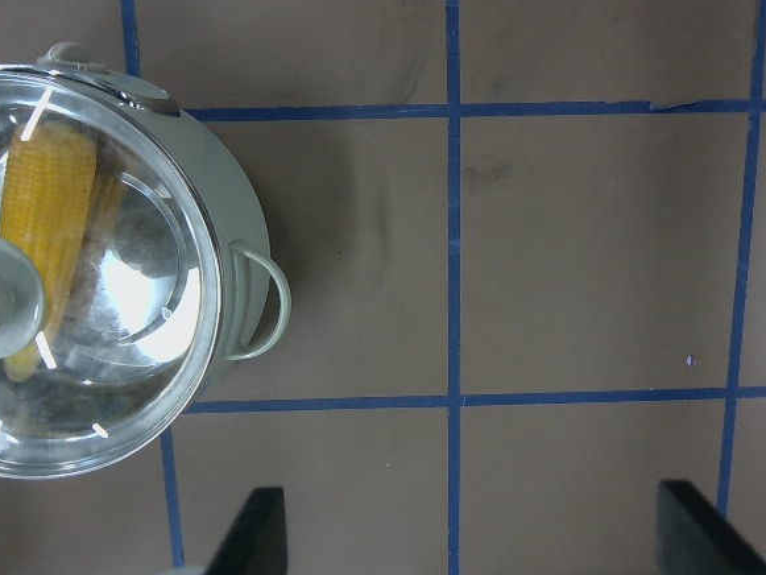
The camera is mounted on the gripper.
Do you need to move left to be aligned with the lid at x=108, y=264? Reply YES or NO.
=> YES
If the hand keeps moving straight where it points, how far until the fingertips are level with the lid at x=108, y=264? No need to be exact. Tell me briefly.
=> The axial distance from the jaws to the lid at x=108, y=264 is 11 in.
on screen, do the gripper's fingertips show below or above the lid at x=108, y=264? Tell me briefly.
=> The gripper's fingertips appear below the lid at x=108, y=264 in the image.
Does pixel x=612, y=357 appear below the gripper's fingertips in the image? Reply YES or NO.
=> NO.
